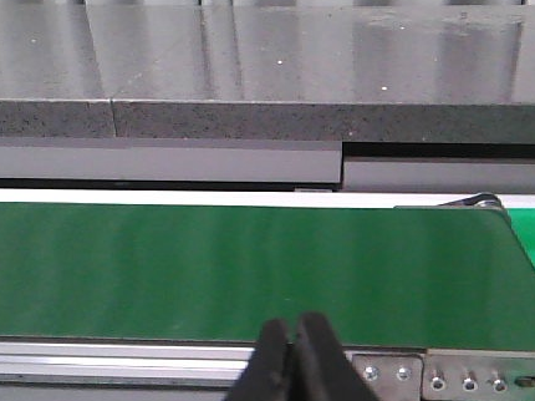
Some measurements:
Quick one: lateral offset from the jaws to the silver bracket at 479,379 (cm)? right 8.6 cm
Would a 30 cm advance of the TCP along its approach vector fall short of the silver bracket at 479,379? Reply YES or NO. NO
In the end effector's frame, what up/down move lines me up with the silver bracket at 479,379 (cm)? down 11.3 cm
